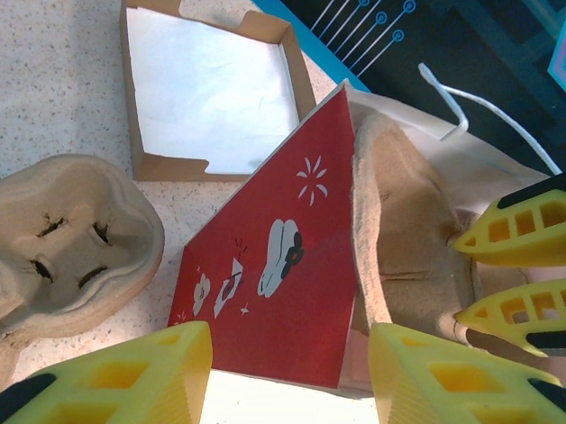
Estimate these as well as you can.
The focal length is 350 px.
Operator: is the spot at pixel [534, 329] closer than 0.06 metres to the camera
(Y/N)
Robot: N
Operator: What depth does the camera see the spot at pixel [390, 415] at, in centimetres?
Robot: The estimated depth of the spot at pixel [390, 415] from the camera is 8 centimetres.
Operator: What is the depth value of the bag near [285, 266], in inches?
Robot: The distance between the lens and the bag near [285, 266] is 6 inches.
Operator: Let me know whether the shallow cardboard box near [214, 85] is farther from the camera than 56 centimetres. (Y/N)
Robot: N
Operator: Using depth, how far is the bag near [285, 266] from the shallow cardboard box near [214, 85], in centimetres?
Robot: From the bag near [285, 266] to the shallow cardboard box near [214, 85] it is 32 centimetres.
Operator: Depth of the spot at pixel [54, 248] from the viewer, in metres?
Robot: The camera sees the spot at pixel [54, 248] at a depth of 0.25 metres.
